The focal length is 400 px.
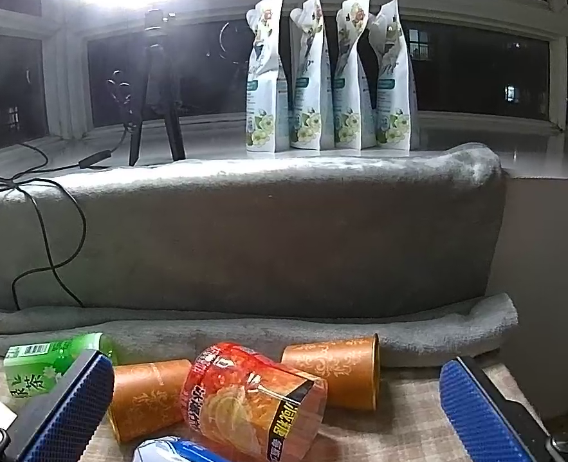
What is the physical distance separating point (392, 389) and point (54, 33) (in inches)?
48.17

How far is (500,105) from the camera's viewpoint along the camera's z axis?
1101 millimetres

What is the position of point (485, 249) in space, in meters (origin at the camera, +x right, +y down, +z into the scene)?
(0.225, 0.019, 0.403)

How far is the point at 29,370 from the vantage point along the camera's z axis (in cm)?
31.2

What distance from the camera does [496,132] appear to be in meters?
1.107

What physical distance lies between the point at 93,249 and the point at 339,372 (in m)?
0.285

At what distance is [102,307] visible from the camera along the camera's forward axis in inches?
16.54

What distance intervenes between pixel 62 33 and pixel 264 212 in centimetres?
102.4

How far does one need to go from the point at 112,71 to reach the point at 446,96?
3.337 ft

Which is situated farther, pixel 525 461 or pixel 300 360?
pixel 300 360

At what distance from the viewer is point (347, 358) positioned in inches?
12.37

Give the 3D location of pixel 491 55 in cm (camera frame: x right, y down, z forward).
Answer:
(65.5, -55.7, 104.5)

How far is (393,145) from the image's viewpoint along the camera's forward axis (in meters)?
0.539

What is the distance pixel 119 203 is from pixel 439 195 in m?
0.325

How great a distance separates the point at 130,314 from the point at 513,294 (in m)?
0.452

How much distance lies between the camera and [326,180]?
380mm

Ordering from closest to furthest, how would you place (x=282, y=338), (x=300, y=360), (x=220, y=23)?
(x=300, y=360) < (x=282, y=338) < (x=220, y=23)

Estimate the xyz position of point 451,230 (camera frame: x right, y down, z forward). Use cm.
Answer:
(17.7, -0.1, 39.5)

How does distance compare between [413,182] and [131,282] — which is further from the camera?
[131,282]

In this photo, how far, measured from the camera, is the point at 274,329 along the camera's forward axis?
0.381 m

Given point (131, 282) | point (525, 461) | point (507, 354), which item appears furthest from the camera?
point (507, 354)

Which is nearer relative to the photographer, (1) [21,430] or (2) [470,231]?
(1) [21,430]

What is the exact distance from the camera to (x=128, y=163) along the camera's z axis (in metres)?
0.482
